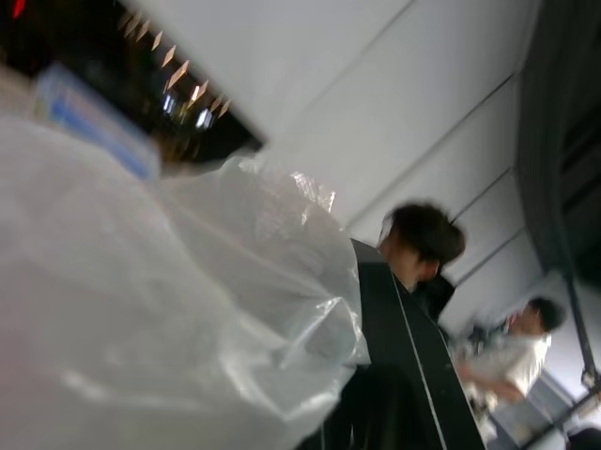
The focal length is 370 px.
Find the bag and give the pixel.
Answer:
(140, 309)

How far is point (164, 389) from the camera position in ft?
0.196

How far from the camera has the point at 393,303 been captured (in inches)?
2.64

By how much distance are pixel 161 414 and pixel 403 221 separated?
89.3cm

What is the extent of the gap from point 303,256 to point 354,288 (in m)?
0.012

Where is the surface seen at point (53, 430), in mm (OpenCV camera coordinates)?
(-37, 31, 56)

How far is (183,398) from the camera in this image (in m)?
0.060

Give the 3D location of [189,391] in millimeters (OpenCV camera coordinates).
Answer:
(-18, 27, 60)

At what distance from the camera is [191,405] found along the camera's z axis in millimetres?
60

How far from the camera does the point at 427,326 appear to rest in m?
0.064

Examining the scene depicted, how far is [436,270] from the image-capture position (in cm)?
92.8

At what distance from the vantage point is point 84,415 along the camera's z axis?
5.6 cm

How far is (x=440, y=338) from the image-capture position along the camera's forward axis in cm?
6.2
